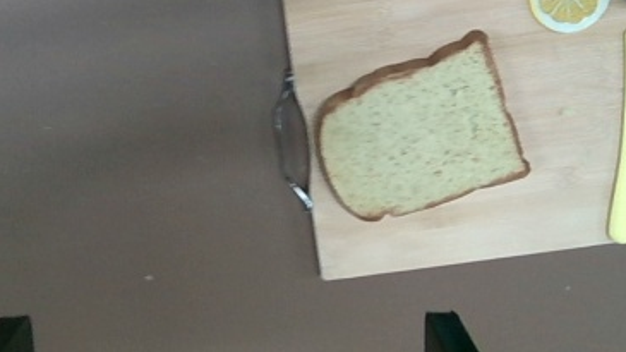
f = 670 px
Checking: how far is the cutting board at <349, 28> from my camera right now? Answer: Depth: 47.9 centimetres.
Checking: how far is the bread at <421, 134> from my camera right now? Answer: Depth: 48.4 centimetres.
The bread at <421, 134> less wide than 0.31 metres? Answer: Yep.
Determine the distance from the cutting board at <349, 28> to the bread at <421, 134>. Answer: Just about 9.4 centimetres.
